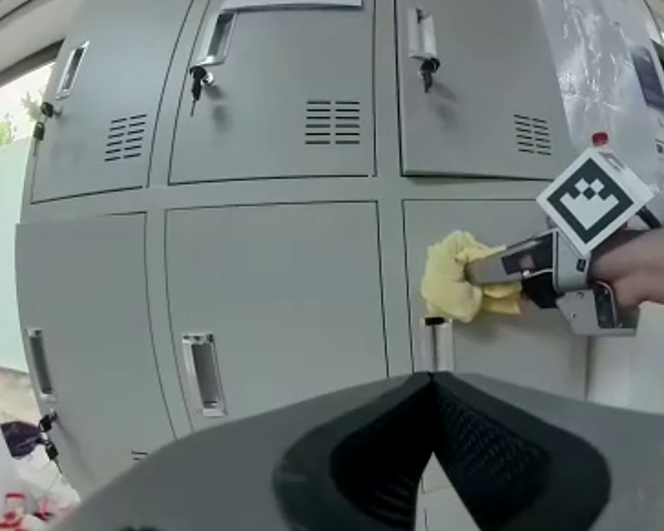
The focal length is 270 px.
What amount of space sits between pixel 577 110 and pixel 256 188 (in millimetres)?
633

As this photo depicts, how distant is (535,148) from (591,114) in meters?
0.305

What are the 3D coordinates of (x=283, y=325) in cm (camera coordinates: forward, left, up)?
(33.7, 5.8, -7.1)

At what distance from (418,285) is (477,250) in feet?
0.274

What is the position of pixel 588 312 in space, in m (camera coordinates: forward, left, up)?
(0.172, -0.218, -0.049)

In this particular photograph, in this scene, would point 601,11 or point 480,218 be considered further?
point 601,11

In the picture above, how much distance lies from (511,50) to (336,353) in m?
0.528

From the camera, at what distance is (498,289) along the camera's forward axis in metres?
0.261

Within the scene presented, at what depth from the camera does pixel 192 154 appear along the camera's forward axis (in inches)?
13.35

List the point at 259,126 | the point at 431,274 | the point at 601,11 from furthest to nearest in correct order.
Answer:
the point at 601,11, the point at 259,126, the point at 431,274

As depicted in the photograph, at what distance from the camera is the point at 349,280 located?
33.0 centimetres

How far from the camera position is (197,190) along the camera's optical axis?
0.339 m

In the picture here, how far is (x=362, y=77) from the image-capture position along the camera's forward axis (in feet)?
1.054

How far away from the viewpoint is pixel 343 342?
13.13 inches

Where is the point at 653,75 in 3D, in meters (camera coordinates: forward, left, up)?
(0.627, -1.731, 1.097)

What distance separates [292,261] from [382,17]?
0.374 meters

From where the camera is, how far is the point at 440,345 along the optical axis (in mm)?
326

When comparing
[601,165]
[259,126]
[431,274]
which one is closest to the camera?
[601,165]

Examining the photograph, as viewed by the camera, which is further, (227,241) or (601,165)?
(227,241)

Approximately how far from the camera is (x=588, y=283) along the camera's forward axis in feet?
0.528

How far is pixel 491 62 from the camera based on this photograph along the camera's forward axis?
0.987 ft

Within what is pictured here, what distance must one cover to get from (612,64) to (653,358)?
733 mm
